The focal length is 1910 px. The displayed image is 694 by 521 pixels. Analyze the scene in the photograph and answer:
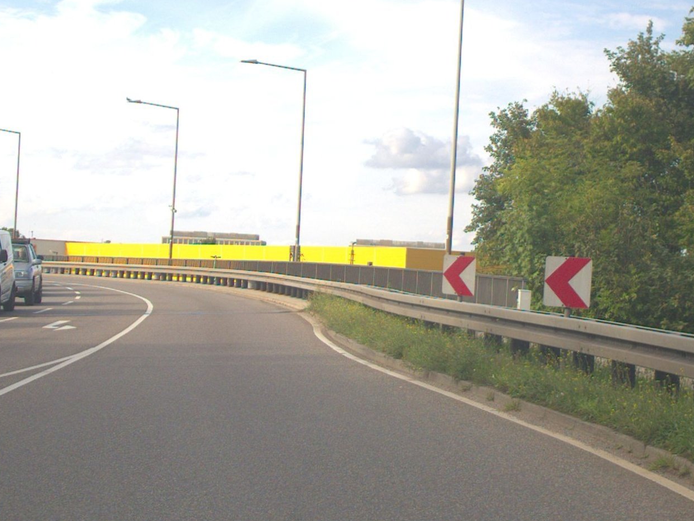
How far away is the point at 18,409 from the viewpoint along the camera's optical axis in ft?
58.0

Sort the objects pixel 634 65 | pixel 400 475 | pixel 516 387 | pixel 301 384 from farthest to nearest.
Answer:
pixel 634 65, pixel 301 384, pixel 516 387, pixel 400 475

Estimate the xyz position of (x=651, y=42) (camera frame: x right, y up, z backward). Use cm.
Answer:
(758, 539, -4770)

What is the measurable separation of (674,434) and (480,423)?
3.02 metres

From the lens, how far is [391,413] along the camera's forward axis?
17469 millimetres

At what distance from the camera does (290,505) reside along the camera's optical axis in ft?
36.6

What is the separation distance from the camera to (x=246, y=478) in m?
12.4

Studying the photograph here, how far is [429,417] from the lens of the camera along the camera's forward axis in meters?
17.2

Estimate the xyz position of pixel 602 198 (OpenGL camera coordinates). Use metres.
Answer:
(4.60, 1.11, -34.47)

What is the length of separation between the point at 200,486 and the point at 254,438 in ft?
9.92

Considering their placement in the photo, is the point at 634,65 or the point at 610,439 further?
the point at 634,65

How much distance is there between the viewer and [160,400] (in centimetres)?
1862

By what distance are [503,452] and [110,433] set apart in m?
3.21

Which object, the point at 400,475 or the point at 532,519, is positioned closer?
the point at 532,519

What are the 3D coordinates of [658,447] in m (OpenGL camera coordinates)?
(2.24, -1.33, -13.76)

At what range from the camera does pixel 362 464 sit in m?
13.4

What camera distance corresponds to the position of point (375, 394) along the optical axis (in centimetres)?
1968

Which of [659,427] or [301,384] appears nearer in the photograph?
[659,427]

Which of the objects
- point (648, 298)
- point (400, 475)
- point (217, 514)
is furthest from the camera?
point (648, 298)

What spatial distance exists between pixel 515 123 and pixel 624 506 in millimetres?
40095

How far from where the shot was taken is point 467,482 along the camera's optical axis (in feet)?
40.5

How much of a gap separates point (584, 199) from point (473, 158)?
13.7m

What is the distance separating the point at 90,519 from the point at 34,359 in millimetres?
15339
